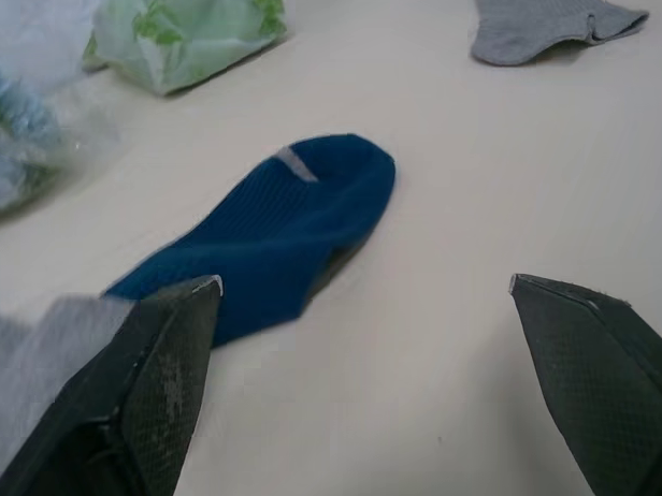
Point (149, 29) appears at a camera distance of 35.0 centimeters.
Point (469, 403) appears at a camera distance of 11.2 centimeters.
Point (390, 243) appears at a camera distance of 17.6 centimeters.
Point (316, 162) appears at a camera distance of 21.7 centimeters.
